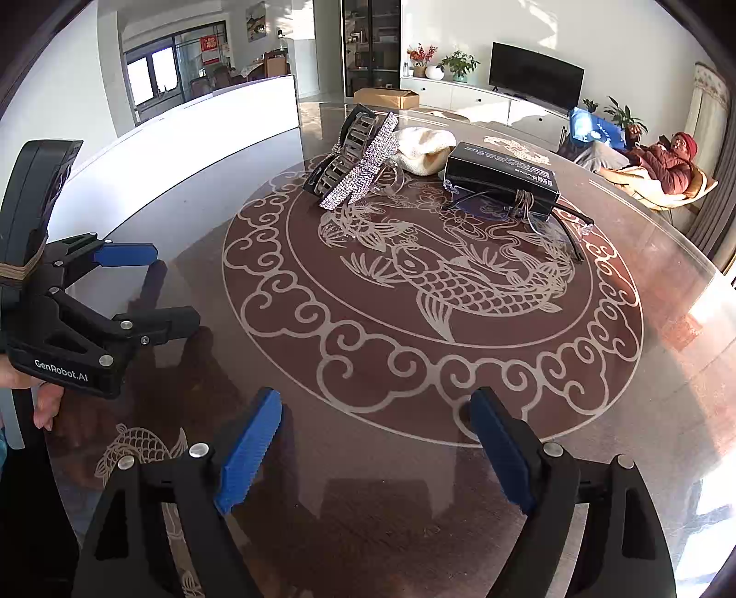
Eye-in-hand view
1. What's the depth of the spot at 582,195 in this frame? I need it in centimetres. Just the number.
26.9
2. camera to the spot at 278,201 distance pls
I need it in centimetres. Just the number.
23.6
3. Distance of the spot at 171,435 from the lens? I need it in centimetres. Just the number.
10.9
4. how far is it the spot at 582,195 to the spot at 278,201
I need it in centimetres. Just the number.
36.3
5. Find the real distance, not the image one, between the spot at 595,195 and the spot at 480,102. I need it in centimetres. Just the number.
262.6
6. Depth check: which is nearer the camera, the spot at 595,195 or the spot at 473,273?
spot at 473,273
